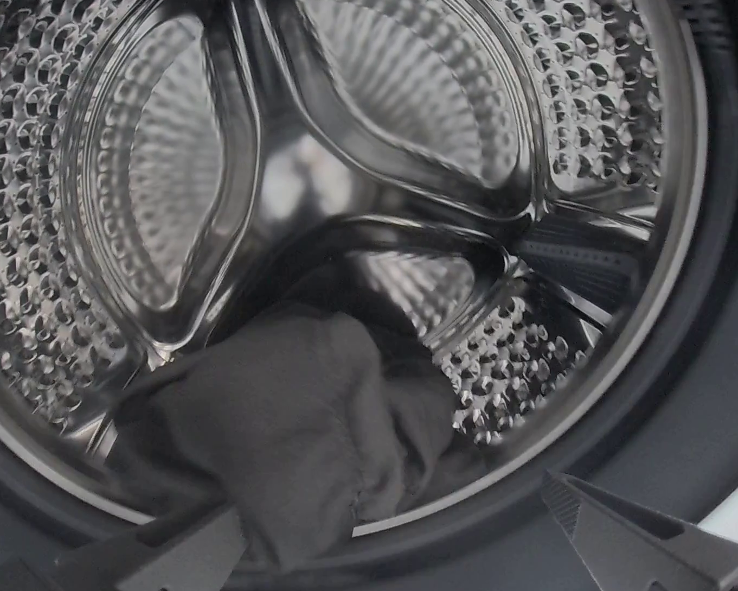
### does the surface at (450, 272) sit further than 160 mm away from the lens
yes

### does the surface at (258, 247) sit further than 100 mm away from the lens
yes

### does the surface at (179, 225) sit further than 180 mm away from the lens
yes

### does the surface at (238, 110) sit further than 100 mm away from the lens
yes

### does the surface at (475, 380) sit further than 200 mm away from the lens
yes

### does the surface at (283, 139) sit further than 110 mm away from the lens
yes

